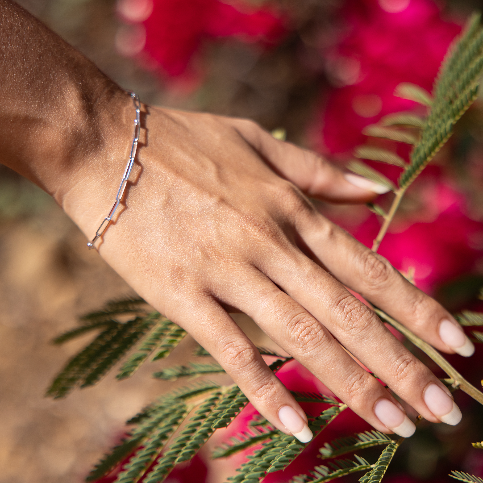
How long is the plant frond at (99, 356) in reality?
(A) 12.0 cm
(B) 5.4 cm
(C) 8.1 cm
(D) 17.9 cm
(B)
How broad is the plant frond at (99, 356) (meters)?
0.013 m
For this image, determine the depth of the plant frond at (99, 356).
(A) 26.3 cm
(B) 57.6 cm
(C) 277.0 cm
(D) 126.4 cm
(A)
